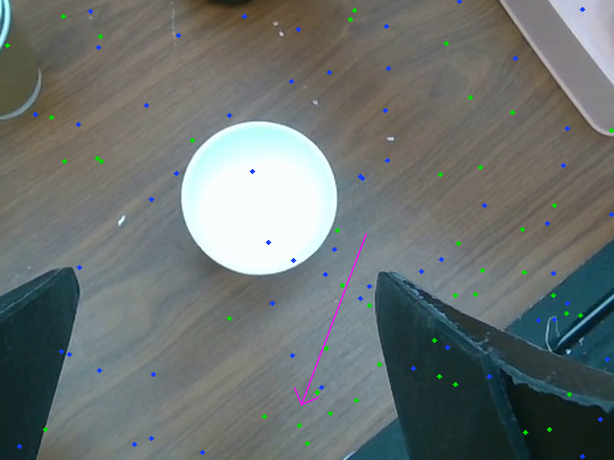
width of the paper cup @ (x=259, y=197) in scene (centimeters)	8.8
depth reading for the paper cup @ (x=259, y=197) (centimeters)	30.1
